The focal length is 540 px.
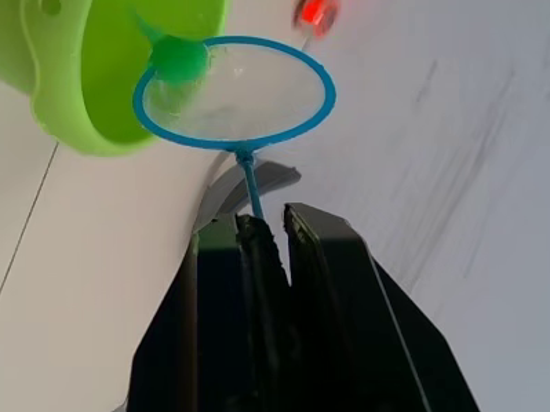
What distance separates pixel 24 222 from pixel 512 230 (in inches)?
21.16

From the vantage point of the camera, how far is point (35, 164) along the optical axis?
32.8cm

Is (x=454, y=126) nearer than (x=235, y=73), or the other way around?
(x=235, y=73)

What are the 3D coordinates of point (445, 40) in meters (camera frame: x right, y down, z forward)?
(0.199, -0.194, 0.653)

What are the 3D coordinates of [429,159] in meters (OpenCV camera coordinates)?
(0.183, -0.056, 0.666)

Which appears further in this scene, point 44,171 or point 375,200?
point 375,200

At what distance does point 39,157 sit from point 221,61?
18.5 cm

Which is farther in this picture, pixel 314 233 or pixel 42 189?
pixel 42 189

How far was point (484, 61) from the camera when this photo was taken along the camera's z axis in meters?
0.647

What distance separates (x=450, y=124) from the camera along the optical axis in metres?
0.659

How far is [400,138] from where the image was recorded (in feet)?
2.200

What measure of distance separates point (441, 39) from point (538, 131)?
6.00 inches

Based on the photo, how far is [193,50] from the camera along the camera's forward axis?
0.631 ft

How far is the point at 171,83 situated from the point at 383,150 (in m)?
0.519

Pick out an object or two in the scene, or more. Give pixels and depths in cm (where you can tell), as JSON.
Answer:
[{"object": "net", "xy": [235, 91]}, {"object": "green fish", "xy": [179, 59], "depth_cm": 18.8}]

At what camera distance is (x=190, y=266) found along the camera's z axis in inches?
2.85

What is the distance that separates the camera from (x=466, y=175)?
659 mm

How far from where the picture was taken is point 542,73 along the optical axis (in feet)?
2.082
